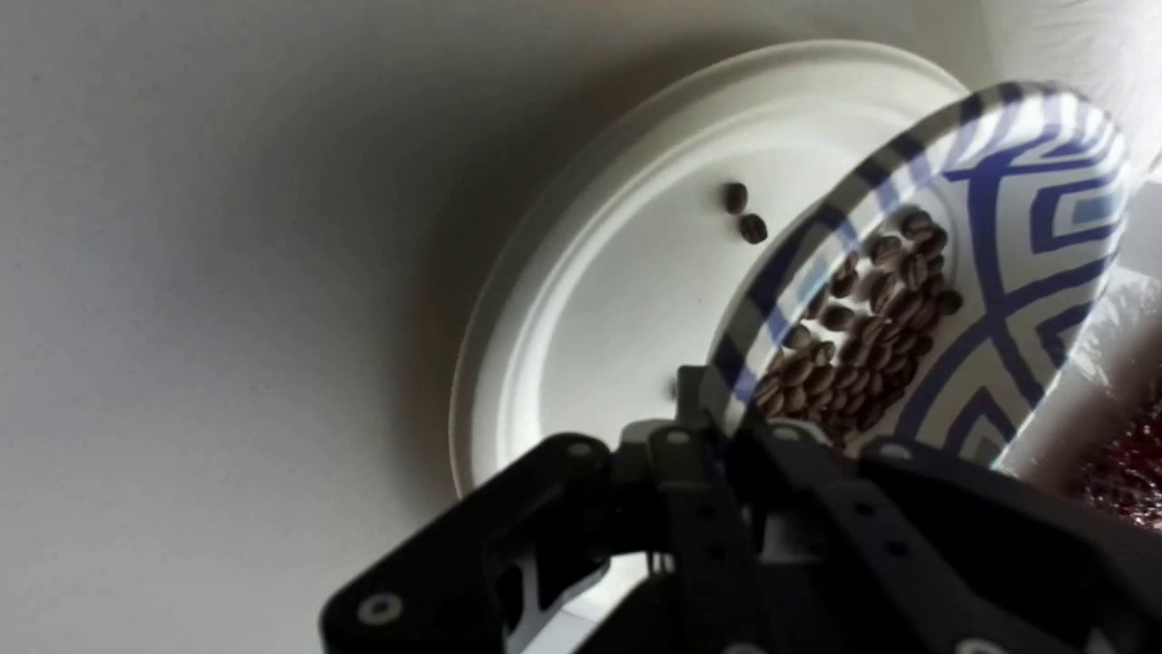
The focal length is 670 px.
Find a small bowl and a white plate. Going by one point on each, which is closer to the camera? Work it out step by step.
Small bowl: at (1006, 164), depth ~ 15.5 cm
White plate: at (627, 257), depth ~ 20.5 cm
Depths: 15.5 < 20.5
Answer: small bowl
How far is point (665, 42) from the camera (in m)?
0.181
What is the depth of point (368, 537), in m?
0.219
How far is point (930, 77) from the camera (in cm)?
20.2
